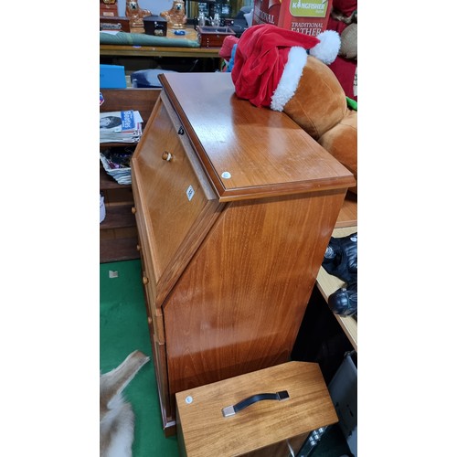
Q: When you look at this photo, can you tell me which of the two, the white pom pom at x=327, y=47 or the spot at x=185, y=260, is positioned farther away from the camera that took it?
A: white pom pom at x=327, y=47
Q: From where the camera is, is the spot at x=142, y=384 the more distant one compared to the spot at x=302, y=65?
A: Yes.
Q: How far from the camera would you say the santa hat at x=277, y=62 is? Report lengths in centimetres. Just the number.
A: 124
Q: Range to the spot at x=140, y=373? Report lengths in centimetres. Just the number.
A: 184
